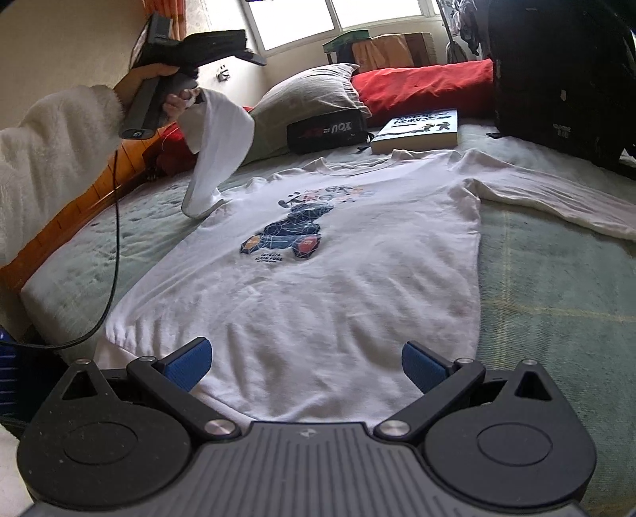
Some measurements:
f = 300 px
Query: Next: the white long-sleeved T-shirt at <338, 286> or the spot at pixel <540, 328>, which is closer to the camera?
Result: The spot at pixel <540, 328>.
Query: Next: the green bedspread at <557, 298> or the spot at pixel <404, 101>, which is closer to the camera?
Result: The green bedspread at <557, 298>.
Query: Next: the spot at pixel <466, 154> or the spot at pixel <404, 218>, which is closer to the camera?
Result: The spot at pixel <404, 218>.
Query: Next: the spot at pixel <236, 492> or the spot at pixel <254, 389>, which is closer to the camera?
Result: The spot at pixel <236, 492>.
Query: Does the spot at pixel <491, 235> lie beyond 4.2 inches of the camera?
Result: Yep.
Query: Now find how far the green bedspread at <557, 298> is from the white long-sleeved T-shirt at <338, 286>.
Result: 7.5 inches.
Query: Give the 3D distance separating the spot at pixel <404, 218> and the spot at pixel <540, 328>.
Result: 7.6 inches.
